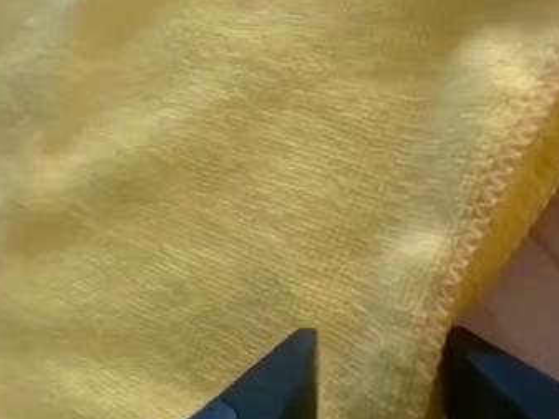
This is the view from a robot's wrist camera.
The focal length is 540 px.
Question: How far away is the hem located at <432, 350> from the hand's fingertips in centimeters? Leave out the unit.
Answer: 1.0

